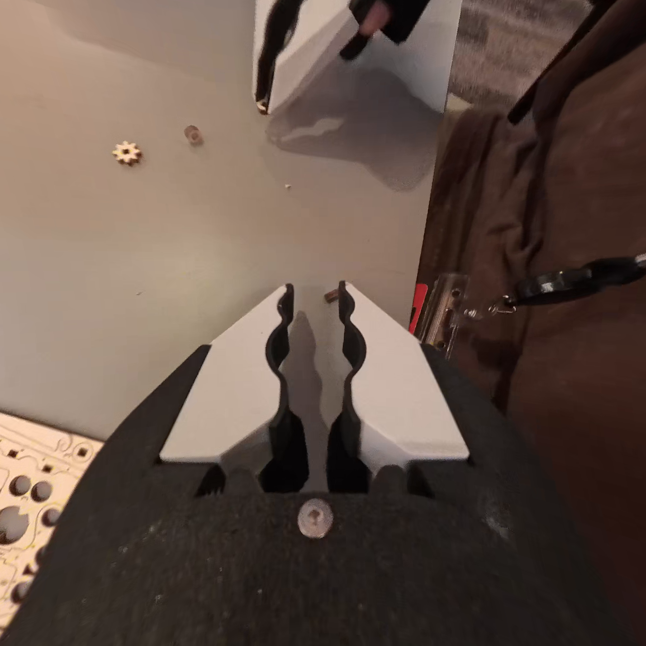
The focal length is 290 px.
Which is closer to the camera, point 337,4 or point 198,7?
point 337,4

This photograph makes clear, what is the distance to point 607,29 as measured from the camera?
0.558 feet

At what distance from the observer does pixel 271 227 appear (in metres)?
0.181

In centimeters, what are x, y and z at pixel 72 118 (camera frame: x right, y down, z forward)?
(-15.8, -12.9, 17.7)

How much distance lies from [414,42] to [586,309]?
238mm

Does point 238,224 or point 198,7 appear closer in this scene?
point 238,224

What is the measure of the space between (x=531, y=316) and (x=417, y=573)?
190 mm

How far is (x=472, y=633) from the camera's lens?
1.56 inches

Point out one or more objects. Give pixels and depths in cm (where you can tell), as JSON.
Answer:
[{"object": "spacer", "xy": [193, 135], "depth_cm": 18.1}, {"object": "gear", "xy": [126, 153], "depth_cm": 17.5}, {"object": "short wooden peg", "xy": [331, 296]}, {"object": "grey table", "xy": [162, 252], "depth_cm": 16.9}, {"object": "clear badge holder", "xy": [445, 308]}]

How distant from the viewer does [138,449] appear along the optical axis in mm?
64

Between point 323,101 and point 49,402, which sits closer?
point 49,402

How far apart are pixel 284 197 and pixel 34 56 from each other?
0.186 metres

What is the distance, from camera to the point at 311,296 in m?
0.177

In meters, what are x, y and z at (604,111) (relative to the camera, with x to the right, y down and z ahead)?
(0.167, -0.126, 0.171)

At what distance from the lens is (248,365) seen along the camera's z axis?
3.42 inches

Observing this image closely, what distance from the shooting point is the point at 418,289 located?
0.213m

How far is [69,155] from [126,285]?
9.2 centimetres

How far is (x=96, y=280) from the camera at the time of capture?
162 millimetres
